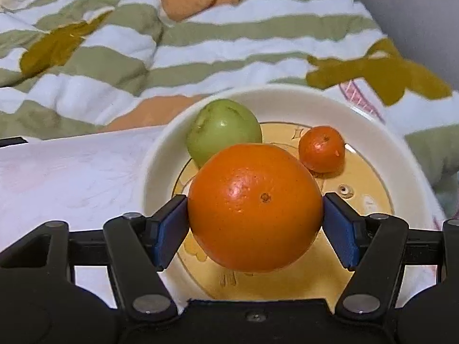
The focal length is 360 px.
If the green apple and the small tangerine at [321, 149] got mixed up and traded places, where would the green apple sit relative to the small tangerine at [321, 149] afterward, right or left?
right
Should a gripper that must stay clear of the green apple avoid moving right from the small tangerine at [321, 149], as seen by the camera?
no
